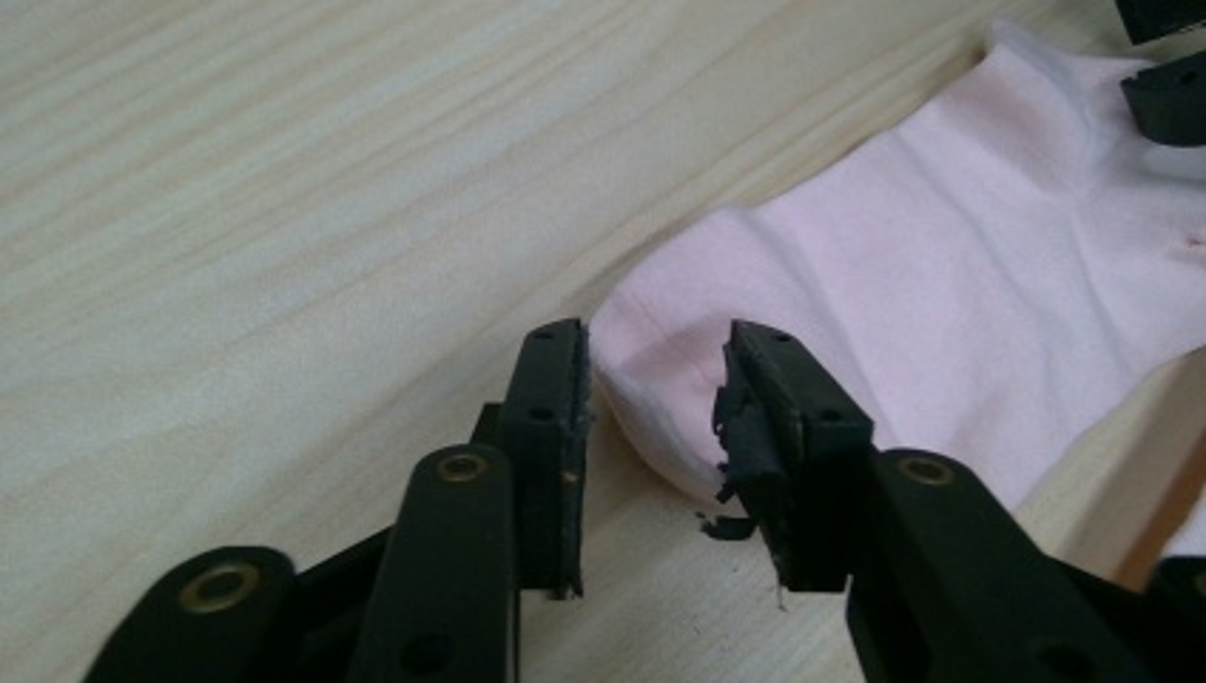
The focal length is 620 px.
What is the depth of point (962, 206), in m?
0.147
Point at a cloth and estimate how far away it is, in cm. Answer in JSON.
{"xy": [977, 266], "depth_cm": 14.0}
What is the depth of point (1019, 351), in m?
0.136
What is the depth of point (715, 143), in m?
0.144
